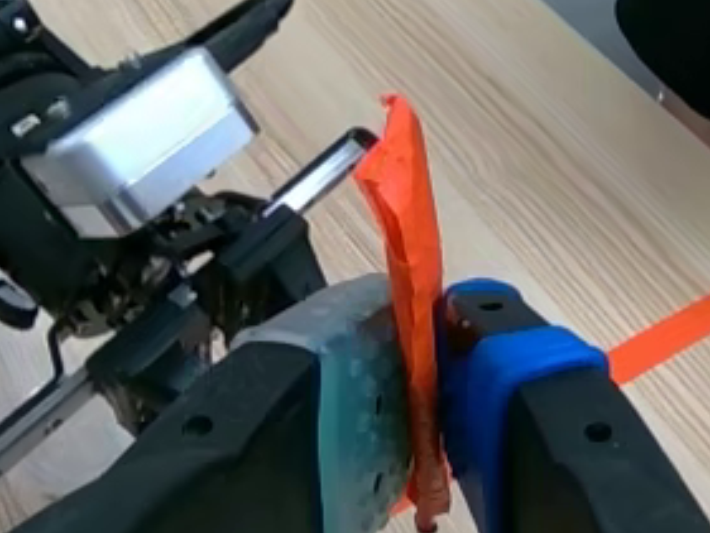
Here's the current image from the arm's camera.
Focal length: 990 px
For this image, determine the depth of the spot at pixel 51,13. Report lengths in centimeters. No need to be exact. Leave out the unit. 68
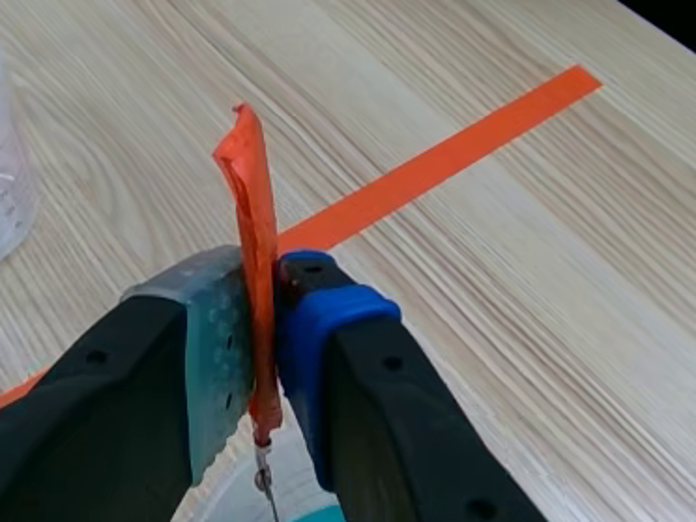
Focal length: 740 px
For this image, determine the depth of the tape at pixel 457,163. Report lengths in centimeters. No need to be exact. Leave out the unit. 37
